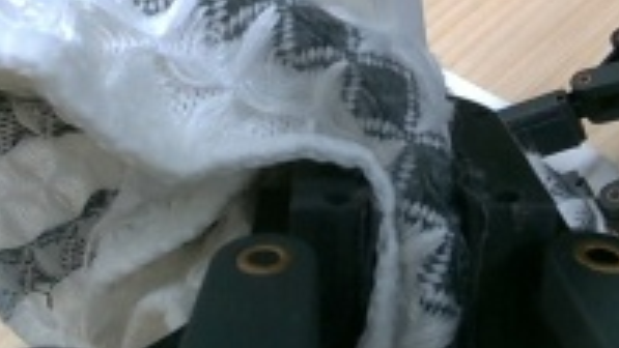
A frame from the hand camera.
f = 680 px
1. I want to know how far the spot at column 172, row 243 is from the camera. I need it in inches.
3.9 inches.
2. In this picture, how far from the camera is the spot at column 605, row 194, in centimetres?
19.7 centimetres.
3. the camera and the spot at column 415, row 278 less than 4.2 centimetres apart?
No.
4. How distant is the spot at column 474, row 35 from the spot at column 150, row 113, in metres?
0.279 metres.
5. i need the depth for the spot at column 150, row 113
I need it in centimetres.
8.5 centimetres.
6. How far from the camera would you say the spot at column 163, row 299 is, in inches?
4.0 inches.
